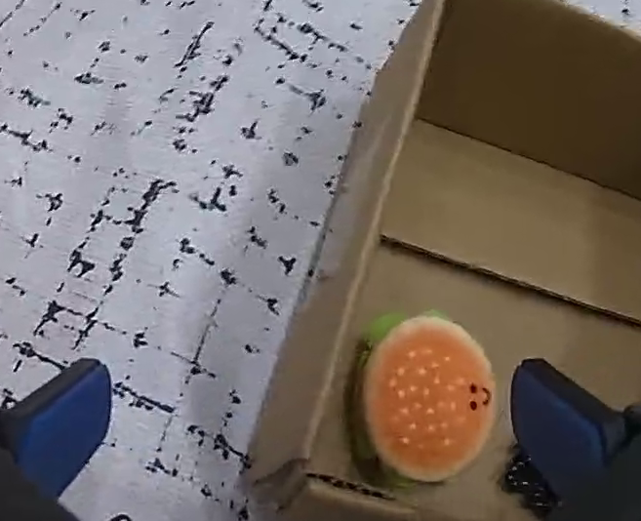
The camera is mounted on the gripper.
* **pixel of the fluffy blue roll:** can't see any fluffy blue roll
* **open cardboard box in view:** yes
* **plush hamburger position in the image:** [427, 397]
